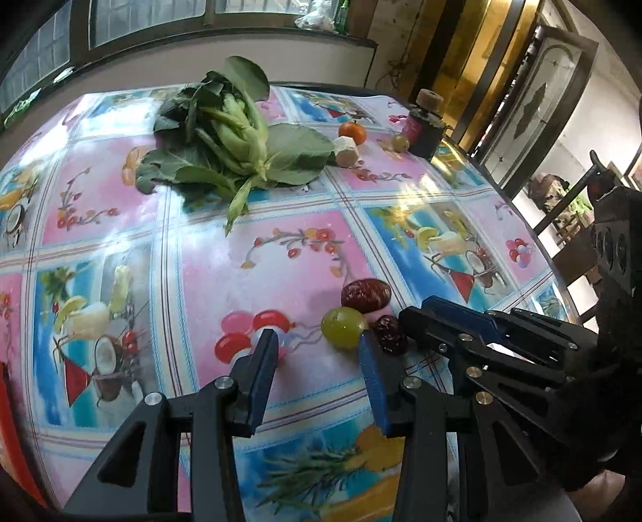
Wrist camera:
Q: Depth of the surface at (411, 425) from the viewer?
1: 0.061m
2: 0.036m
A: 1
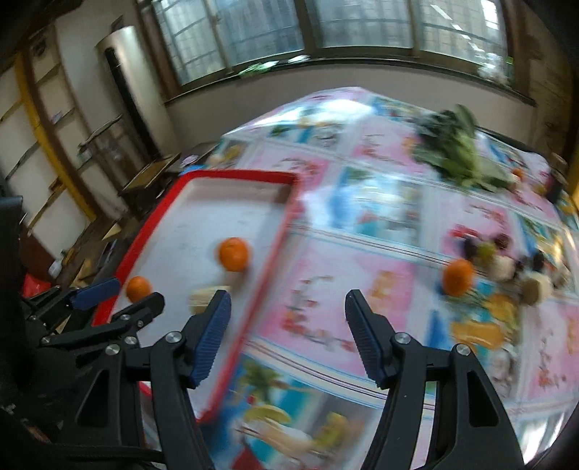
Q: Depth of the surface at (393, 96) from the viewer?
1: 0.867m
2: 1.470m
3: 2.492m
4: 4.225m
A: 1
